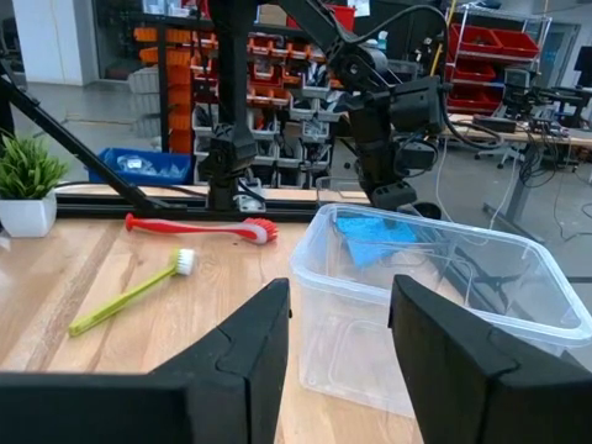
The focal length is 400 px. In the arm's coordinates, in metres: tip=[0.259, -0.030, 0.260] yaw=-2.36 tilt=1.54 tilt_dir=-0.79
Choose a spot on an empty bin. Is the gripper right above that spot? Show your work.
Empty bin: at (354, 339)
Going straight down, the gripper lands: below the image
Gap right in the image ≈ 0.054 m
Gap up in the image ≈ 0.208 m
Image right, in the arm's axes = (cos(yaw), sin(yaw)) = (cos(-2.36), sin(-2.36)) = (-0.710, -0.704)
Image up, in the arm's axes = (-sin(yaw), cos(yaw)) = (0.704, -0.710)
Move = gap right · image right + gap up · image up = 0.054 · (-0.710, -0.704) + 0.208 · (0.704, -0.710) = (0.108, -0.186) m
Goal = tip + move = (0.259, -0.030) + (0.108, -0.186) = (0.367, -0.216) m
Length of the move = √(0.108² + (-0.186)²) = 0.215 m
Lined up (within 0.02 m)? 0.215 ≥ 0.02, so no
